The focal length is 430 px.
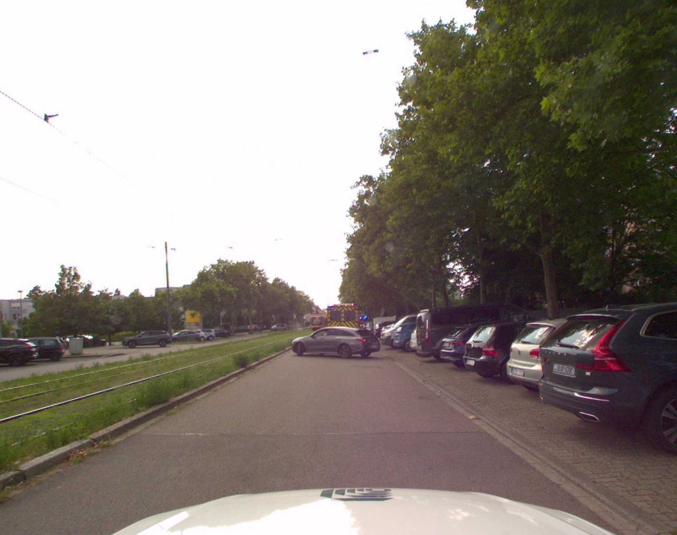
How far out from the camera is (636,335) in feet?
15.4

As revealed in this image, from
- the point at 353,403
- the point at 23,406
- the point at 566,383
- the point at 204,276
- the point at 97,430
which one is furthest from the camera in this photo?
the point at 204,276

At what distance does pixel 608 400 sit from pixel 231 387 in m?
8.16

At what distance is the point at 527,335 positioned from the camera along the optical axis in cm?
858

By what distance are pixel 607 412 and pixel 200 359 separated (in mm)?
16970

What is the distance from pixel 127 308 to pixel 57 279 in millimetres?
10456

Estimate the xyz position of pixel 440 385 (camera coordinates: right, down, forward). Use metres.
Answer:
(2.47, 2.82, 10.13)

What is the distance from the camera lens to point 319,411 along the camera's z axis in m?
7.44

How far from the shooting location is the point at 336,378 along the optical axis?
40.0 feet

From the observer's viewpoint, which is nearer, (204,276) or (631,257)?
(631,257)

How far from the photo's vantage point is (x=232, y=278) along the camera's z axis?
243 ft

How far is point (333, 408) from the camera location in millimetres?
7743

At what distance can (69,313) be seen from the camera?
4185cm

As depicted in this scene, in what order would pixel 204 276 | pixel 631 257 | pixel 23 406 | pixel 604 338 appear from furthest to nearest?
pixel 204 276 > pixel 631 257 > pixel 23 406 > pixel 604 338

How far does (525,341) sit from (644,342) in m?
3.46

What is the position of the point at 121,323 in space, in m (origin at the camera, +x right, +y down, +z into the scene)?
(-24.04, 6.26, 48.37)

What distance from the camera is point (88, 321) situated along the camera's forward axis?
41284 millimetres

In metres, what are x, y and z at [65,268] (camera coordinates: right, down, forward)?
(-26.84, 0.27, 43.88)

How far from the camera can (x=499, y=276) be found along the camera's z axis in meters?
35.9

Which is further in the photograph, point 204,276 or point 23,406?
point 204,276

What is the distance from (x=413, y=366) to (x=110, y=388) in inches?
378

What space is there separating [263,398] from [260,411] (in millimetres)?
1314

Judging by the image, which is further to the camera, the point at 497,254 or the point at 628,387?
the point at 497,254
